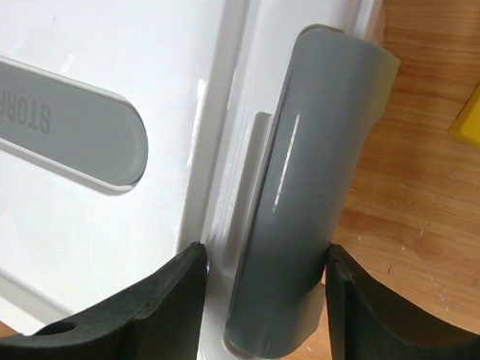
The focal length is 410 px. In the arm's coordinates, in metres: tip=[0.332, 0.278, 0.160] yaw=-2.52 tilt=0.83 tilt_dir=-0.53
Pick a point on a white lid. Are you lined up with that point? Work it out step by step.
White lid: at (36, 244)
Spot straight below the gripper: (266, 253)
Offset right in the picture ≈ -0.101 m
Offset up in the picture ≈ -0.003 m
Picture right, in the arm's axes = (cos(yaw), sin(yaw)) = (cos(-2.52), sin(-2.52)) = (-0.813, -0.582)
Picture up, in the arm's axes = (-sin(yaw), cos(yaw)) = (0.582, -0.813)
Move = offset right * picture right + offset up * picture up = -0.101 * (-0.813, -0.582) + (-0.003) * (0.582, -0.813) = (0.080, 0.061) m
Goal = tip + move = (0.332, 0.278) + (0.080, 0.061) = (0.412, 0.339) m
Length of the move = sqrt(0.080^2 + 0.061^2) = 0.101 m
Lined up (within 0.02 m)? 0.101 >= 0.02, so no
